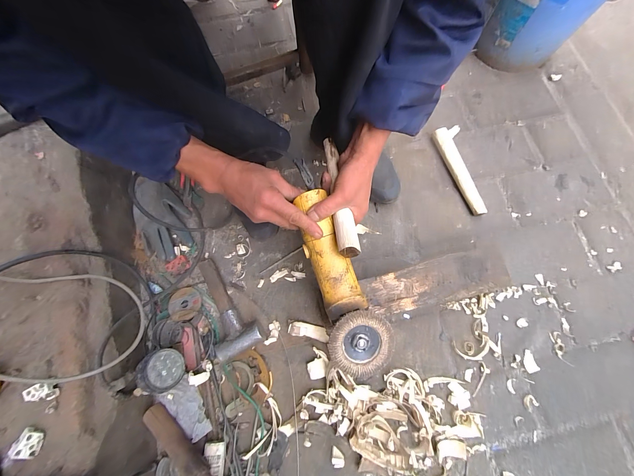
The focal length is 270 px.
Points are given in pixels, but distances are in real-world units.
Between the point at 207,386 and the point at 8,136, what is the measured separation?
22.39 inches

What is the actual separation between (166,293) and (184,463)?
287 mm

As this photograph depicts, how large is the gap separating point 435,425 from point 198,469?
401 millimetres

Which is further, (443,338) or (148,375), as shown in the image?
(443,338)

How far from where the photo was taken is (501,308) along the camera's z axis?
53.5cm

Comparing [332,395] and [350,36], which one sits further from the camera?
[332,395]

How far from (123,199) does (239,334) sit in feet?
1.255

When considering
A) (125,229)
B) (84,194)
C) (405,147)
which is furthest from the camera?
(405,147)

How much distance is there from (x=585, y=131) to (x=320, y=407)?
0.898 metres

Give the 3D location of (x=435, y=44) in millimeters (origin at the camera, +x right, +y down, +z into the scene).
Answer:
(136, -222, 306)

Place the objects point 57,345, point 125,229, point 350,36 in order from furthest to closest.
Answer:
point 125,229
point 57,345
point 350,36

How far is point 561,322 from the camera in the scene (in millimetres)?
530

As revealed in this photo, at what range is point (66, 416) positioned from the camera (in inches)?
14.90

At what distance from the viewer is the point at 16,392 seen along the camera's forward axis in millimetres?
378

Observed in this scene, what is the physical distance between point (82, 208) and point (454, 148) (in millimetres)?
757

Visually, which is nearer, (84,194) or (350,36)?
(350,36)

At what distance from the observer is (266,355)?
1.709 feet

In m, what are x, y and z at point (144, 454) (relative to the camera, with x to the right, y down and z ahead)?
(-0.293, 0.367, 0.452)

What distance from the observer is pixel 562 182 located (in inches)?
24.40

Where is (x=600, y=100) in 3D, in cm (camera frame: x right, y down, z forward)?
(74.5, -36.2, 69.9)

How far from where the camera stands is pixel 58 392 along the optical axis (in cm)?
38.3

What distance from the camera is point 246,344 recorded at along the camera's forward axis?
49.9 centimetres

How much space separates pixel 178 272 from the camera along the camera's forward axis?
55.4 centimetres
